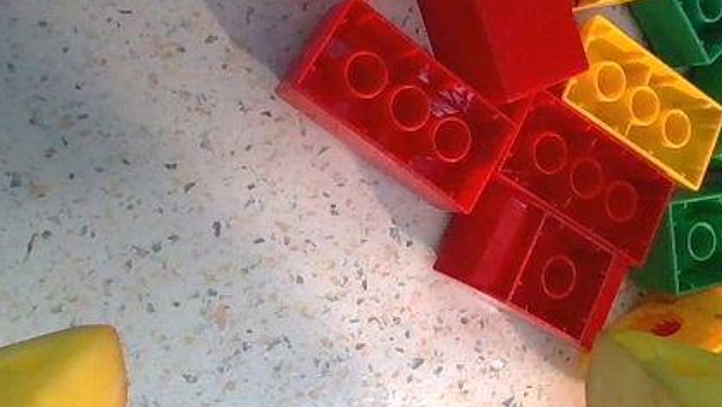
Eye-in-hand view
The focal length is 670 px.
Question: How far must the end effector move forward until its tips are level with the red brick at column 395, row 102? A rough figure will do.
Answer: 10 centimeters

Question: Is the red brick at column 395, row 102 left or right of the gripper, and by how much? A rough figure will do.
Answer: Right by 1 centimeter

